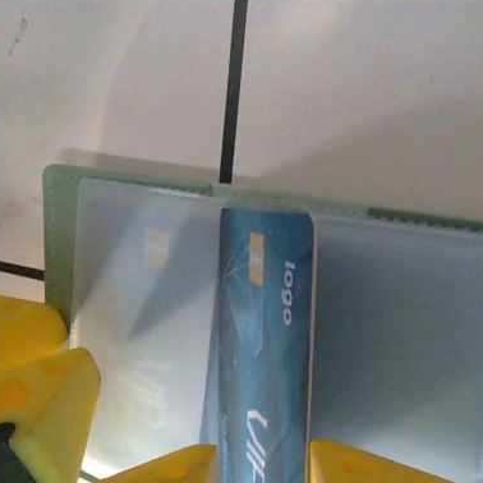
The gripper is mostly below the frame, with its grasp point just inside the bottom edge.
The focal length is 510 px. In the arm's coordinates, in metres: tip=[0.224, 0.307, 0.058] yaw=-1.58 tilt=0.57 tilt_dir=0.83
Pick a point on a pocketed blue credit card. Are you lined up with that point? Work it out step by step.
Pocketed blue credit card: at (266, 247)
Going straight down, the gripper lands at: (328, 404)
Gap right in the picture ≈ -0.004 m
Gap up in the picture ≈ 0.041 m
Picture right, in the arm's axes = (cos(yaw), sin(yaw)) = (cos(-1.58), sin(-1.58)) = (-0.009, -1.000)
Picture up, in the arm's axes = (-sin(yaw), cos(yaw)) = (1.000, -0.009)
Move = gap right · picture right + gap up · picture up = -0.004 · (-0.009, -1.000) + 0.041 · (1.000, -0.009) = (0.041, 0.004) m
Target = tip + move = (0.224, 0.307) + (0.041, 0.004) = (0.265, 0.311) m
Distance to move = √(0.041² + 0.004²) = 0.041 m
Lined up (within 0.02 m)? 0.041 ≥ 0.02, so no
